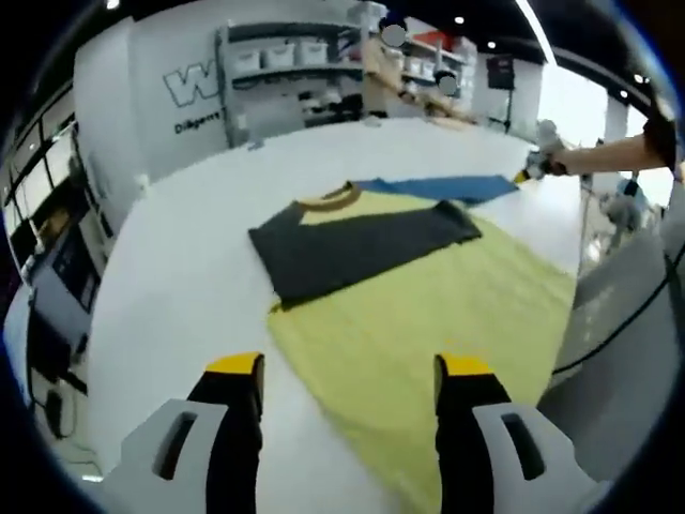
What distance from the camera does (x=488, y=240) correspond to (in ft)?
1.015

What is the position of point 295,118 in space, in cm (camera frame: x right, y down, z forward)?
(-43.0, -115.3, 161.1)

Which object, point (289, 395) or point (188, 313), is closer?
point (289, 395)

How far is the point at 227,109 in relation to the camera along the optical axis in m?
1.877

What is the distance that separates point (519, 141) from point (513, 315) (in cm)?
171.6

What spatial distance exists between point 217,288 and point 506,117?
2.475 meters

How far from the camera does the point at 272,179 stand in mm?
516

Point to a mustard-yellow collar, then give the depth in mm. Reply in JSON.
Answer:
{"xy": [334, 200], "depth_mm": 393}

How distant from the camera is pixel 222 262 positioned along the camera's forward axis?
0.971 feet

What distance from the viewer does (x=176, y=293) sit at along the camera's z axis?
0.824ft

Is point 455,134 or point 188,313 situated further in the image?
point 455,134

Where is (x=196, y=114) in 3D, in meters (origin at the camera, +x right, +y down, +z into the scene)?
(-1.634, -1.541, 1.684)

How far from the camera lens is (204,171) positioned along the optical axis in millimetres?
653

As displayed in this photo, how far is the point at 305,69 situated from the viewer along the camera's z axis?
165.2 centimetres

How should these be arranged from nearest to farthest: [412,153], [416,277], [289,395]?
1. [289,395]
2. [416,277]
3. [412,153]

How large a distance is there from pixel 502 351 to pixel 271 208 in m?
0.421

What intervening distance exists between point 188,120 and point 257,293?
261.7 centimetres

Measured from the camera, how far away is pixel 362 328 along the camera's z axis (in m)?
0.214

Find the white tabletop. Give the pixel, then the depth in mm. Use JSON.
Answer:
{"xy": [193, 277], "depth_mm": 274}

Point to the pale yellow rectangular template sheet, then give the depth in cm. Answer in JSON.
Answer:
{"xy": [428, 322], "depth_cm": 21.4}
